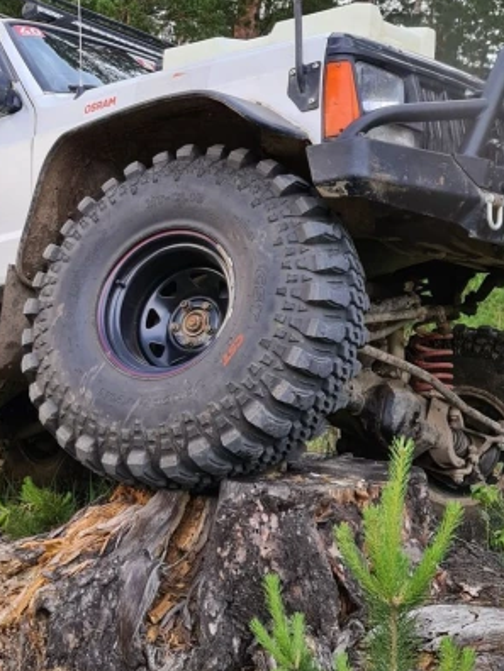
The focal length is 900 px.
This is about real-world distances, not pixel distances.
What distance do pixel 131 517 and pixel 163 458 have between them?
17.3 inches

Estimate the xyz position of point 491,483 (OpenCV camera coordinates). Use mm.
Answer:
(966, 598, 3822)

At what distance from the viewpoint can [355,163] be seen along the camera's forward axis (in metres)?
2.54

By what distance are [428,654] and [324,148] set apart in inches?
53.8

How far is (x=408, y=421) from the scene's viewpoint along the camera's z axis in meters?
3.31

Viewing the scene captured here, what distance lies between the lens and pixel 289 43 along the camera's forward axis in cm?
283

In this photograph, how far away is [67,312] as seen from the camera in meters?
2.95

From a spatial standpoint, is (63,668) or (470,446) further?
(470,446)

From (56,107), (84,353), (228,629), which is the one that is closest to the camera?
(228,629)

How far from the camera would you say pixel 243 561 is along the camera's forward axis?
2.46 meters

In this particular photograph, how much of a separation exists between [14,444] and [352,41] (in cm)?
325

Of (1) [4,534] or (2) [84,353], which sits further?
(1) [4,534]

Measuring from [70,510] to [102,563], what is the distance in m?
1.19

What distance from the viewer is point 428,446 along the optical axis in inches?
140

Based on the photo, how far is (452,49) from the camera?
13.0 ft

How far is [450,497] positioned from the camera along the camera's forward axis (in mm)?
3763

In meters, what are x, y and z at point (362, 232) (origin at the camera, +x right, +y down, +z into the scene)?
(0.36, -0.35, 3.04)

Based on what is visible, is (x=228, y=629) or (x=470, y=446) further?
(x=470, y=446)

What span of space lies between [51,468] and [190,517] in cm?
226

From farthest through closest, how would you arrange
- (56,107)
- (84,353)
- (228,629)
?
(56,107), (84,353), (228,629)

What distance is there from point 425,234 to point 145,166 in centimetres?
100

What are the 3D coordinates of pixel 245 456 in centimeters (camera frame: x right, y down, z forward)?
(-2, 34, 256)

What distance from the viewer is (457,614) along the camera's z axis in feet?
8.25
